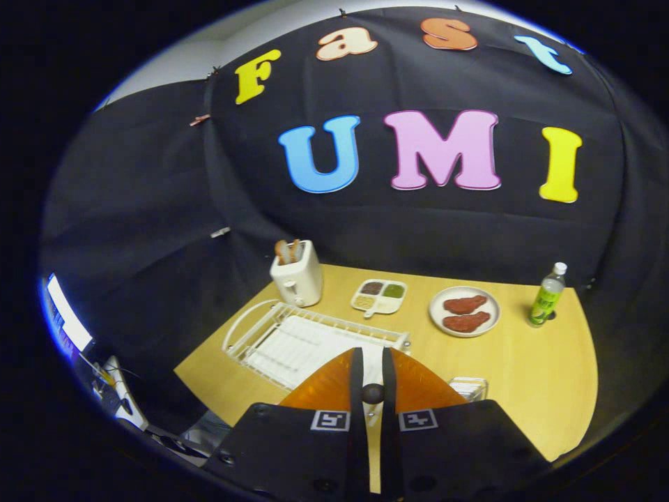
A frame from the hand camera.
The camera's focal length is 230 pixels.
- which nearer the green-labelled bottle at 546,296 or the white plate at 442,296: green-labelled bottle
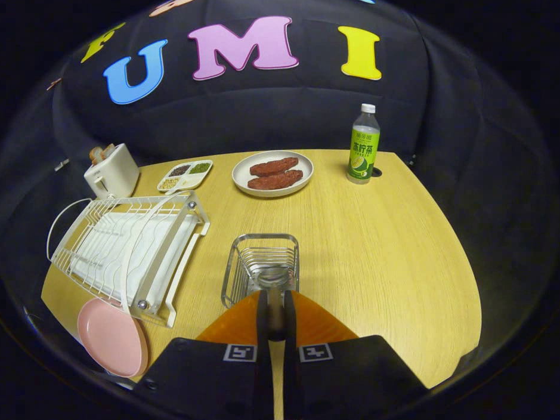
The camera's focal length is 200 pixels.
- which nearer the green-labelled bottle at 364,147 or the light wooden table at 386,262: light wooden table
